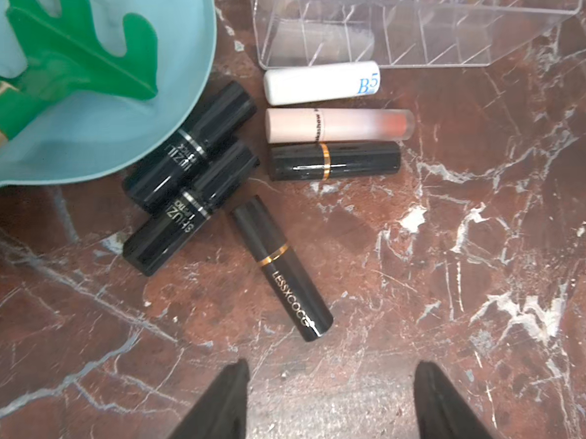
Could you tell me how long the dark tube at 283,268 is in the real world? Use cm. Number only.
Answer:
8
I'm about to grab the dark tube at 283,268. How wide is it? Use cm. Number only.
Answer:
2
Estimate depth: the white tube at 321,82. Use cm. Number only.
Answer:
19
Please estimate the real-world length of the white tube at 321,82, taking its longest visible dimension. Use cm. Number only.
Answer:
7
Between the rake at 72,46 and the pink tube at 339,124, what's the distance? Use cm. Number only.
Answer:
14
